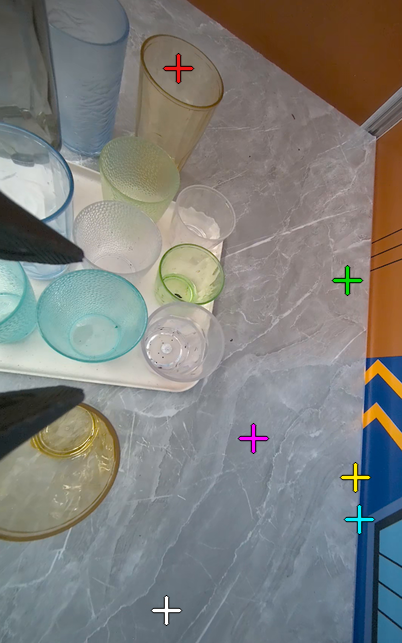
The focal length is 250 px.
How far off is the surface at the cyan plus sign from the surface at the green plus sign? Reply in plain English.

It comes to 43.5cm.

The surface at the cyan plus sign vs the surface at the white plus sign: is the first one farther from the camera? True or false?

True

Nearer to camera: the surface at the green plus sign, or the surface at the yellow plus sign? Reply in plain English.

The closer one is the surface at the yellow plus sign.

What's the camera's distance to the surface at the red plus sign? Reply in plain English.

About 28.0cm from the camera.

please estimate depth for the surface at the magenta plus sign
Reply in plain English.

36.6cm or so.

